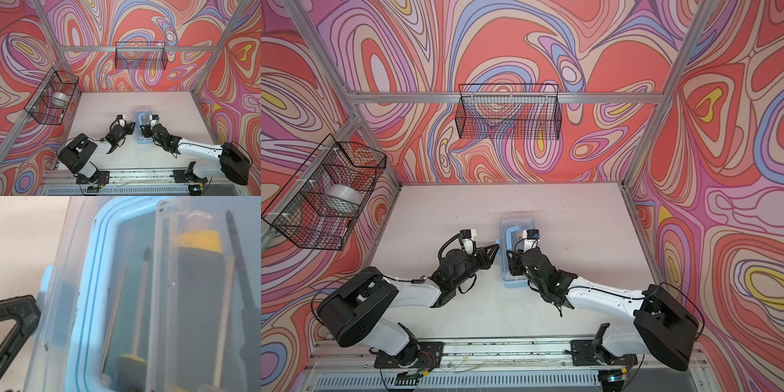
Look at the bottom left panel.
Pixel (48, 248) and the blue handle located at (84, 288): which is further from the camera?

pixel (48, 248)

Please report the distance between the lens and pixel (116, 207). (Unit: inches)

I'd estimate 6.2 in.

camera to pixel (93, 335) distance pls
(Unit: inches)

Maybe 5.4 in.

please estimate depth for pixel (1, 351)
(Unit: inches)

That's 5.4 in.

